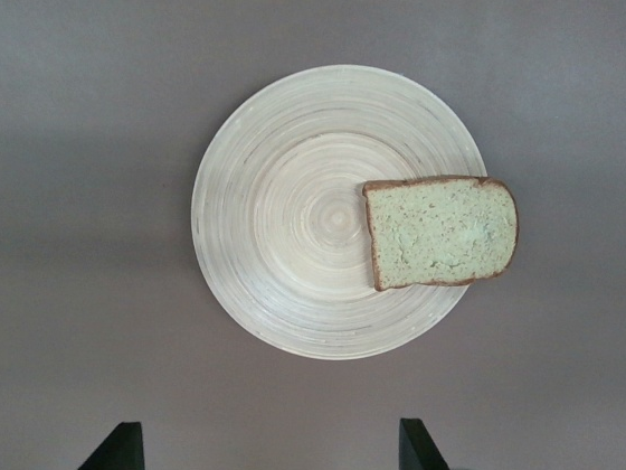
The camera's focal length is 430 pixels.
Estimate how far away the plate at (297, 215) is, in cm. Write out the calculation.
Actual size ≈ 30.1 cm
Edge pixels: (309, 357), (359, 66)
Size in the image = √((359 - 309)² + (357 - 66)²) = 295 px
Depth = focal length × actual size / size in the image = 430 × 30.1 / 295 = 43.9 cm
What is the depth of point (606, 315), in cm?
52.0
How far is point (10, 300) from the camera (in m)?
0.49
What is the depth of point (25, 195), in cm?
45.3
